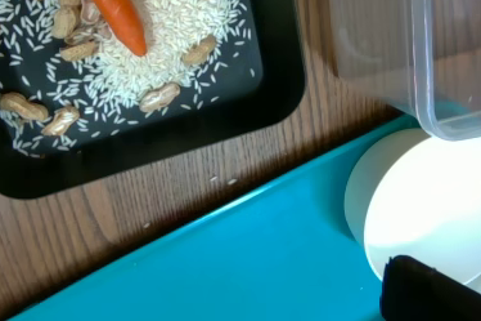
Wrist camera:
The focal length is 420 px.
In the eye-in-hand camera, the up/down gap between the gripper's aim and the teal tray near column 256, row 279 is 7 in down.
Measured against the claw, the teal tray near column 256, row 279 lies right.
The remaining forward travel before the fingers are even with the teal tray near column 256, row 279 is 6 in.
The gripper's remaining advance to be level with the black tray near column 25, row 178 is 5 in.
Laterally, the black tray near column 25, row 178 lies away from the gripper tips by 4 in left.
